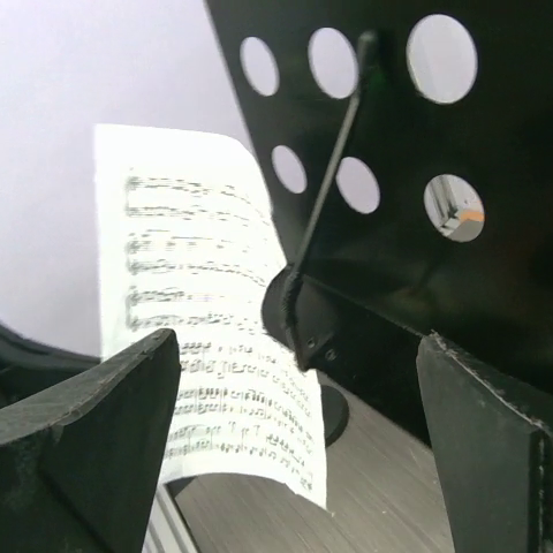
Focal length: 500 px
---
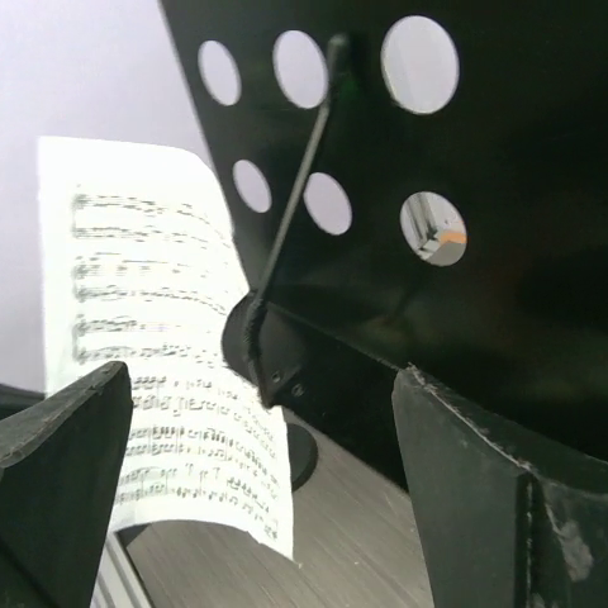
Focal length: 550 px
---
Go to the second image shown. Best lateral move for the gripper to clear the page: right.
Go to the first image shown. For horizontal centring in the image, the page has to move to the right.
